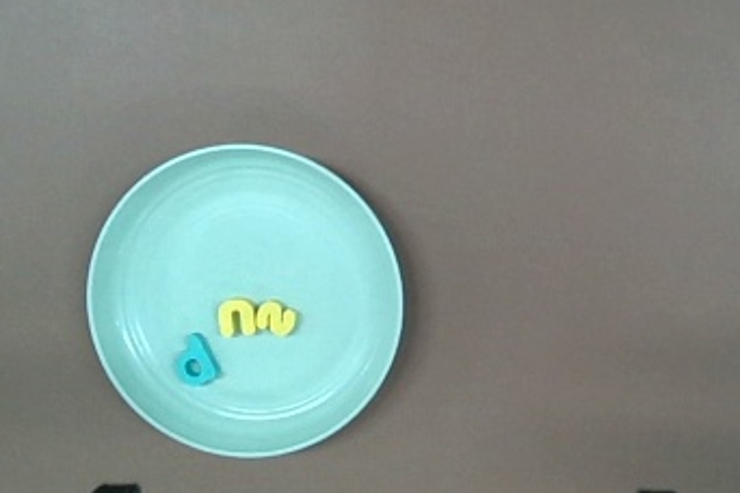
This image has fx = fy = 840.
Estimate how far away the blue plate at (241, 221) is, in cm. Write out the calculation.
Actual size ≈ 19.8 cm
Edges: (87, 301), (401, 301)
Size in pixels = 401 - 87 = 314 px
Depth = focal length × actual size / size in pixels = 840 × 19.8 / 314 = 53.0 cm
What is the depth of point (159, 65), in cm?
53.5
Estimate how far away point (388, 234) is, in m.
0.541
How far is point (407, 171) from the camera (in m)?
0.537
